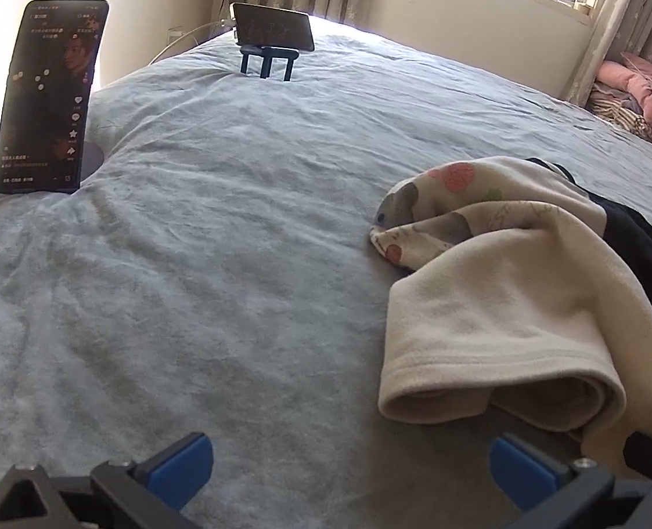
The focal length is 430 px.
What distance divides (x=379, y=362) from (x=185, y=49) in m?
2.294

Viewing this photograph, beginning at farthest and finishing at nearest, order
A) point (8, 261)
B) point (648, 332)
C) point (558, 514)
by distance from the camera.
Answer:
point (8, 261), point (648, 332), point (558, 514)

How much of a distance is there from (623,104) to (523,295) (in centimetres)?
221.0

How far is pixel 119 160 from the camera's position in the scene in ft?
1.094

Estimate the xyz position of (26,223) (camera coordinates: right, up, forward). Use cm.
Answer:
(-20.0, 3.6, 24.2)

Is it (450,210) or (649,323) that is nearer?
(649,323)

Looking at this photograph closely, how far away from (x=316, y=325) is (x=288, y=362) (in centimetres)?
3.0

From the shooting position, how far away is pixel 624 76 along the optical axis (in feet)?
5.575

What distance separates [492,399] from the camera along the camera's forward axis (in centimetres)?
19.9

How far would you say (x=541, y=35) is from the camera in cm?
199.7

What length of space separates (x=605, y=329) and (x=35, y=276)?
0.321 meters

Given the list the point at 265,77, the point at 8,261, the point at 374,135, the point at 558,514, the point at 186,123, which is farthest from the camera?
the point at 265,77

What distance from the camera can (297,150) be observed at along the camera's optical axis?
395 mm

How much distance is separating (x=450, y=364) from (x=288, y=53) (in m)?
0.612

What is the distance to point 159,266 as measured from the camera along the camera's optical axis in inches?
9.24

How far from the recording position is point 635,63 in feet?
5.587

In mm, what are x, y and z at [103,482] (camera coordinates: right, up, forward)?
(-49, -44, 76)

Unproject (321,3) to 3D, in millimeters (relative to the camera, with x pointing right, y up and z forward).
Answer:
(-40, 1393, 2000)

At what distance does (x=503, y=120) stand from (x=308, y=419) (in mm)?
727

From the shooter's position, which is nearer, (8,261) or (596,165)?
(8,261)

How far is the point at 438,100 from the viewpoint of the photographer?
72.7 cm

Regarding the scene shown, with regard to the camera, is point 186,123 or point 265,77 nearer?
point 186,123

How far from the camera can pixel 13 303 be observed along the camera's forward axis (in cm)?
18.8
